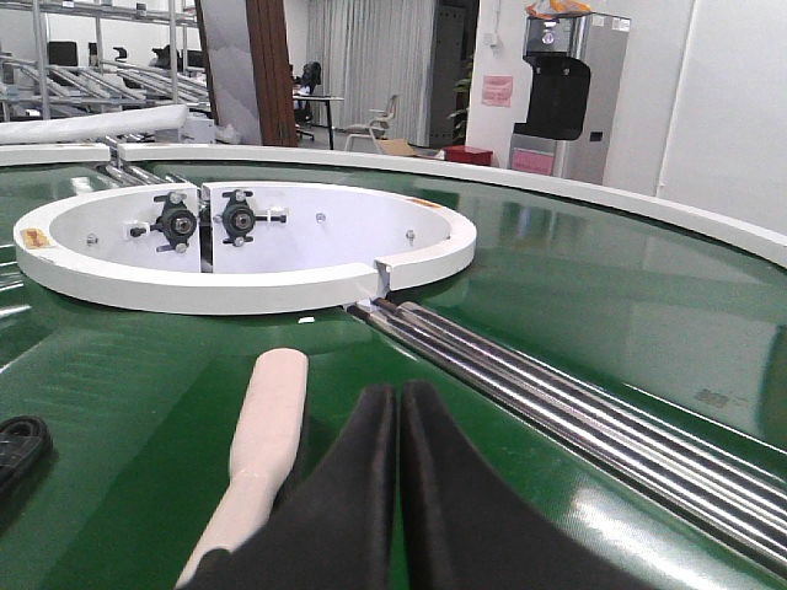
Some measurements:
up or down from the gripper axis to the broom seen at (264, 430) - Down.
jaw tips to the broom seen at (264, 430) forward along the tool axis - 19 cm.
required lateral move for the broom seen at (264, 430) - Left.
